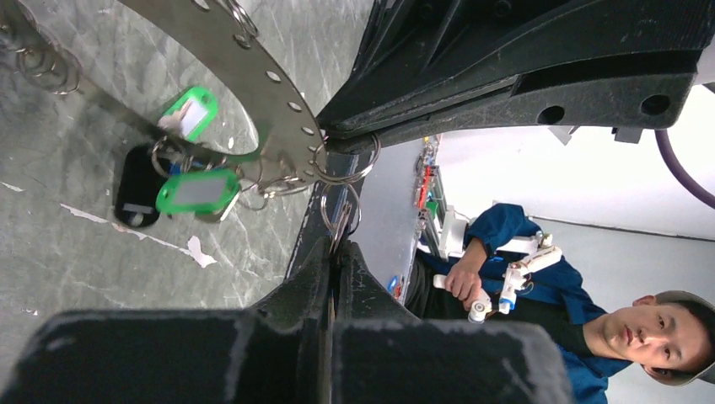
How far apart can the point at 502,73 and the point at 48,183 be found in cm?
19.8

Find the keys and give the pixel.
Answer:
[196, 192]

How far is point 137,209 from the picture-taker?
207 mm

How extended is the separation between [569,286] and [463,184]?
1.096 metres

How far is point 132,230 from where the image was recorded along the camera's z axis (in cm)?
20.7

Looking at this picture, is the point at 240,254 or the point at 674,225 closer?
the point at 240,254

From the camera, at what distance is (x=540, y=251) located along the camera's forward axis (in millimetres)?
1086

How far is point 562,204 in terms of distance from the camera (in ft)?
7.015

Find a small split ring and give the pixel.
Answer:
[358,212]

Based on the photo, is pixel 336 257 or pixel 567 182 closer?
pixel 336 257

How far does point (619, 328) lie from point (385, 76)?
1058mm

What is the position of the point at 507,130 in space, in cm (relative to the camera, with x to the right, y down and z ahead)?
(68.3, -33.8, 164.5)

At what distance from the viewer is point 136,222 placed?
209 mm

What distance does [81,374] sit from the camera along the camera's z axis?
31mm

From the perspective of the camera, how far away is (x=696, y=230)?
210.2 cm

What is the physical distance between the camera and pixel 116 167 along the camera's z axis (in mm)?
193

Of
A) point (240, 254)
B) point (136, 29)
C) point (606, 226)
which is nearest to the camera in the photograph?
point (136, 29)

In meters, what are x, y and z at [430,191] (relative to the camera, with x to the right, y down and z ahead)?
(0.199, -0.035, 0.982)

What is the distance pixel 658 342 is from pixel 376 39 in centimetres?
108.1
